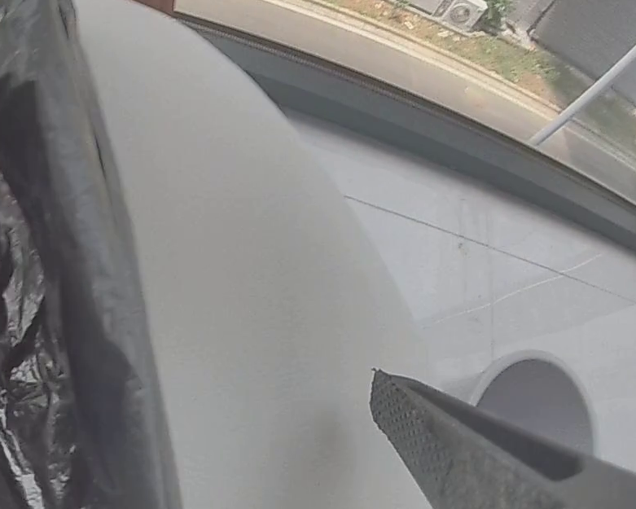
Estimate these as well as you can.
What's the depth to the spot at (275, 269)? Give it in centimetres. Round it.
~13 centimetres.
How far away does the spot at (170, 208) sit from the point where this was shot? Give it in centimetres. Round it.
~11 centimetres.
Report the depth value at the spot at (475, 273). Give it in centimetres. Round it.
~76 centimetres.
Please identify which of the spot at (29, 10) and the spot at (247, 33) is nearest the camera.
The spot at (29, 10).
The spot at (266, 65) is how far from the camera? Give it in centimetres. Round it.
~65 centimetres.
